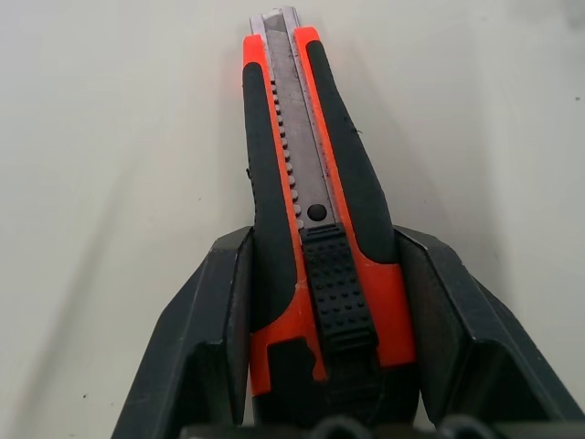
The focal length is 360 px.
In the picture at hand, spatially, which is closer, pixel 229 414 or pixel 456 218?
pixel 229 414

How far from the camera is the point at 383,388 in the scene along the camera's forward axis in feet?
0.241

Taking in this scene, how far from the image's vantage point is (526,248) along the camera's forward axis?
0.319 ft

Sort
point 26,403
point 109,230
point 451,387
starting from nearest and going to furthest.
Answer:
1. point 451,387
2. point 26,403
3. point 109,230

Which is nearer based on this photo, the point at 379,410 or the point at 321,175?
the point at 379,410

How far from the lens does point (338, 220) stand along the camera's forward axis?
91 millimetres

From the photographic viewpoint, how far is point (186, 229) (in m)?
0.109

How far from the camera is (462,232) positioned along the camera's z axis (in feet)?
0.329

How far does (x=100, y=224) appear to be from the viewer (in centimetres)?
11.2

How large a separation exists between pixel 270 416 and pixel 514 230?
81mm

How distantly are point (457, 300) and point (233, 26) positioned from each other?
134 millimetres

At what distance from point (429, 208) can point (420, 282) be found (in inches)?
1.36

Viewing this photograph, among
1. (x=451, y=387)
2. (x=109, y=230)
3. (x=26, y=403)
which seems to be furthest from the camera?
(x=109, y=230)

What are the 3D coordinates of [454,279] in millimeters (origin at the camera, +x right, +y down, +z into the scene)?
(30, 11, 68)

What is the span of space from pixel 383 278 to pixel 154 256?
66 mm

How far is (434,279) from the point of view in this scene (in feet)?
0.227

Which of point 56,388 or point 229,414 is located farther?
point 56,388

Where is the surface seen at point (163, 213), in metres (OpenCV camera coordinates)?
(-0.040, -0.002, 0.112)

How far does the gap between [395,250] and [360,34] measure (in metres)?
0.092

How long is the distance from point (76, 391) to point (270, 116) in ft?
0.303

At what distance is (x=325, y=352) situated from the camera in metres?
0.075

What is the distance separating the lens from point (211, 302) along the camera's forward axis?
2.60 inches

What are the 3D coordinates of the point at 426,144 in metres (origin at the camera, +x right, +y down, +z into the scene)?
(0.042, -0.024, 0.113)
